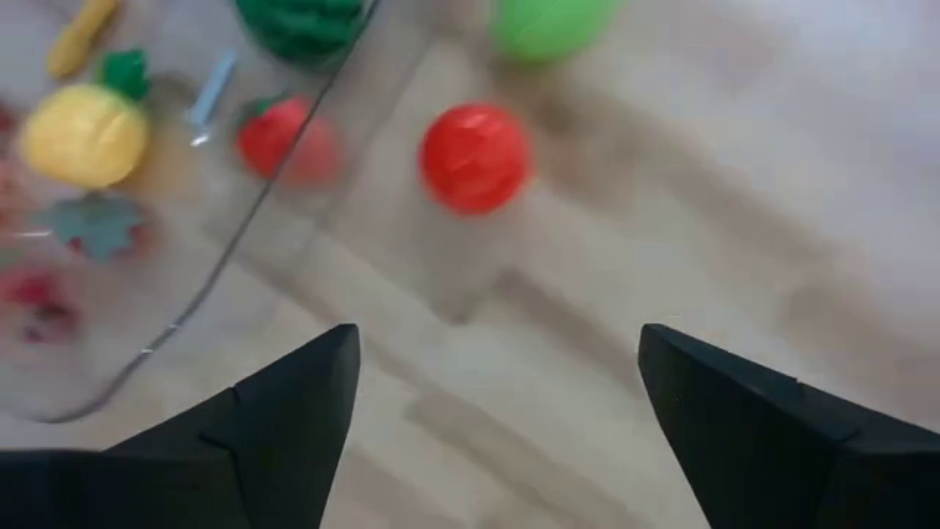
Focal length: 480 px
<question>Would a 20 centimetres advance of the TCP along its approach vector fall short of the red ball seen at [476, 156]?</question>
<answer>no</answer>
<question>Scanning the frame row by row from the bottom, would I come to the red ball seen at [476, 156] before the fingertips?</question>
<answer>no</answer>
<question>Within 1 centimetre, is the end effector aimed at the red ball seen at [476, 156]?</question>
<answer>no</answer>
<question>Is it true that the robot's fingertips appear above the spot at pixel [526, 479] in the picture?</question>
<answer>yes</answer>
